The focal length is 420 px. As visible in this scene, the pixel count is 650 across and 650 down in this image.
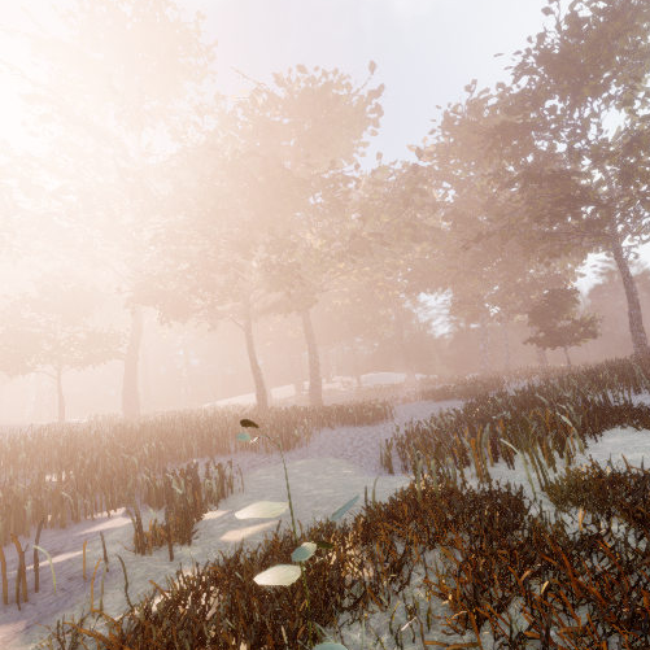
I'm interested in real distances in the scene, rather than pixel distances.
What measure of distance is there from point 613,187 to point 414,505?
1370 inches

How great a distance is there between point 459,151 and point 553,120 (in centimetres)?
1779

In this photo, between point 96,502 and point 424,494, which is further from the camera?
point 96,502

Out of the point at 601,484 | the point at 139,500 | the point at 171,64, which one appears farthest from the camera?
the point at 171,64

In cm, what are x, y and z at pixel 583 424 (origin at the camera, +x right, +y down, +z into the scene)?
(833, 323, 1349)

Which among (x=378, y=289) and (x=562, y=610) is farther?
(x=378, y=289)

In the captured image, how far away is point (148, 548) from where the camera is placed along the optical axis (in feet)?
26.5

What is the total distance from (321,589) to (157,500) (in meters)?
8.42

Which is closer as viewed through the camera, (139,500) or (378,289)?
(139,500)

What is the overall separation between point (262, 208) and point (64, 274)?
68.1 feet

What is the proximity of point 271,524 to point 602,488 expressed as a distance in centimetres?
596

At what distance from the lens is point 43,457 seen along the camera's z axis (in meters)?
18.1

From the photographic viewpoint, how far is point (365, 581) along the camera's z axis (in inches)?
208

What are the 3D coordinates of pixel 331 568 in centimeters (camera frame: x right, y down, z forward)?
(8, 311, 530)

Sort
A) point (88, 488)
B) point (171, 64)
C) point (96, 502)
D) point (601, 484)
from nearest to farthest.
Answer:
point (601, 484) → point (96, 502) → point (88, 488) → point (171, 64)

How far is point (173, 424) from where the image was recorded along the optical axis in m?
24.9

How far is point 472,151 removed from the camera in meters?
48.7

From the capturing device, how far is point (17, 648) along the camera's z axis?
16.9ft

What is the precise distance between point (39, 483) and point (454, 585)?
51.4ft

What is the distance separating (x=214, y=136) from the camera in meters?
36.0

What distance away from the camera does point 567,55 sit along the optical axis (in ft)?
95.5

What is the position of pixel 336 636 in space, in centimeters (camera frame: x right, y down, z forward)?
(12, 320, 428)

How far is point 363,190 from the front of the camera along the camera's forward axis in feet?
135
